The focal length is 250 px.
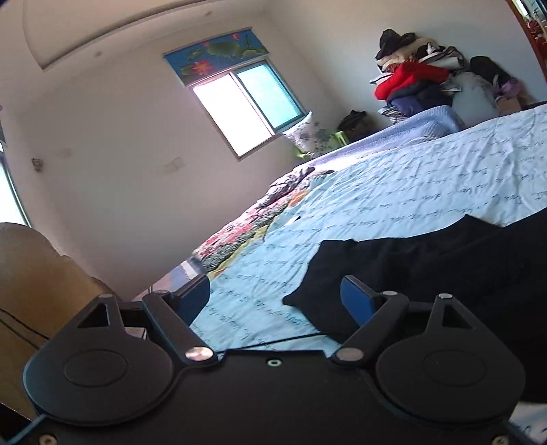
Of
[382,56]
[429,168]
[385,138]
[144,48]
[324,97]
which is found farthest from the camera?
[324,97]

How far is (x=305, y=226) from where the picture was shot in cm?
70.4

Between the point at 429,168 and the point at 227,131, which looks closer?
the point at 429,168

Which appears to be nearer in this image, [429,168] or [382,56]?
[429,168]

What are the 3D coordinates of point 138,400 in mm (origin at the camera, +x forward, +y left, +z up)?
(38, 28, -36)

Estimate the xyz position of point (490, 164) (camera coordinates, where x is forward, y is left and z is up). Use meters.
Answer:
(0.339, -0.395, 0.109)

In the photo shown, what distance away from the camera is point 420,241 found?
0.309 m

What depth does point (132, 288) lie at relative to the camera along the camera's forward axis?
216.2 cm

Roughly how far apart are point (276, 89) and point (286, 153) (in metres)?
0.927

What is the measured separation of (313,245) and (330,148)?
7.103ft

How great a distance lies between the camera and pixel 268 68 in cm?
292.7

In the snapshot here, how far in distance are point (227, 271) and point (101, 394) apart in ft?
2.466

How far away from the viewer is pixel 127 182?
2196mm

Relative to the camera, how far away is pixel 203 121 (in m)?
2.516

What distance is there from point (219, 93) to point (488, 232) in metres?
3.012

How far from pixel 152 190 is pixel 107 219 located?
0.542 metres

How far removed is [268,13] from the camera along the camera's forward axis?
283.9cm

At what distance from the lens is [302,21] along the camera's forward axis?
2.581 meters

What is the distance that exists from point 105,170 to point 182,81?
1294 millimetres

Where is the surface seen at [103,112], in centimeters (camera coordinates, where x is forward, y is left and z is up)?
(206.9, 181.5, 117.8)

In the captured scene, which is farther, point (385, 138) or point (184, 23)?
point (184, 23)

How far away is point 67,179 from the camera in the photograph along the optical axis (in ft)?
6.288

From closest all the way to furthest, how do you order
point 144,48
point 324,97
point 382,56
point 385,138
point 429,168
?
point 429,168, point 385,138, point 382,56, point 144,48, point 324,97
